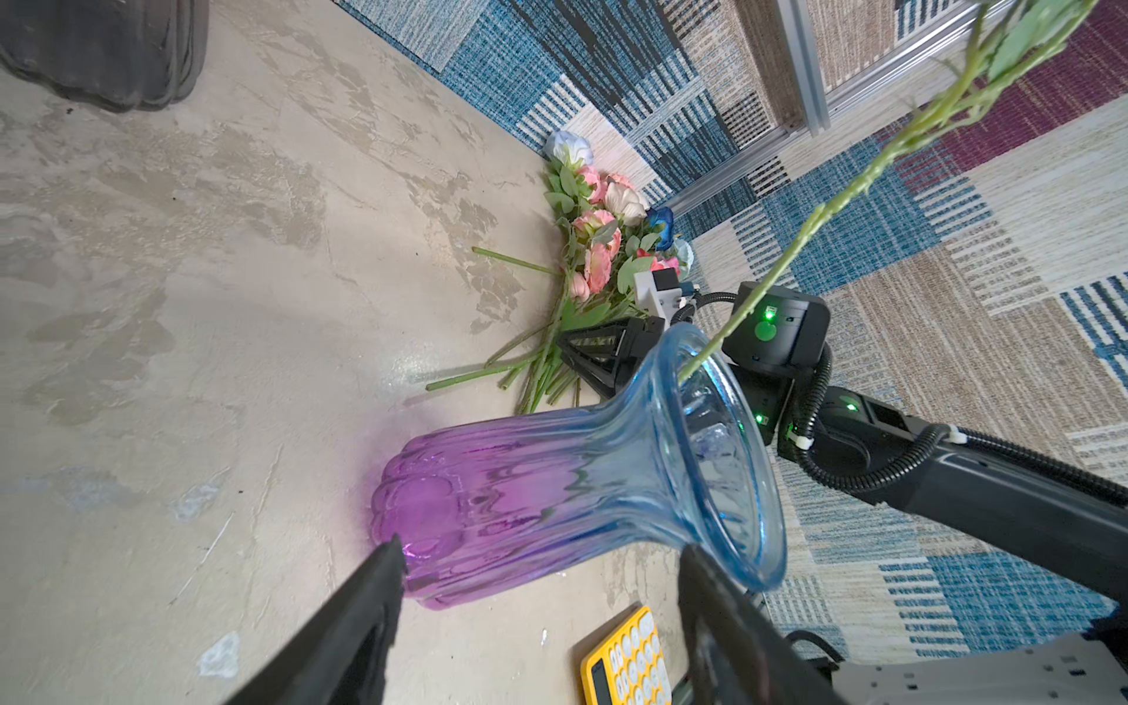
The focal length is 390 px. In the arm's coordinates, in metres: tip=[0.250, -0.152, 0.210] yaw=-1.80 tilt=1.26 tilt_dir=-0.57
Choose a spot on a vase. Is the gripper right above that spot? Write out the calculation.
Vase: pixel (550, 482)
Spot straight below the gripper: (258, 620)
Error right in the picture ~ 0.058 m
Error up in the picture ~ 0.044 m
Picture right, in the arm's axes = (cos(yaw), sin(yaw)) = (cos(-1.80), sin(-1.80)) = (-0.227, -0.974)
Picture up, in the arm's axes = (-sin(yaw), cos(yaw)) = (0.974, -0.227)
Move = error right * picture right + error up * picture up = 0.058 * (-0.227, -0.974) + 0.044 * (0.974, -0.227) = (0.030, -0.066) m
New position = tip + move = (0.250, -0.152) + (0.030, -0.066) = (0.280, -0.218) m
Distance to move = sqrt(0.030**2 + (-0.066)**2) = 0.072 m
Lined up (within 0.02 m)? 0.072 >= 0.02, so no
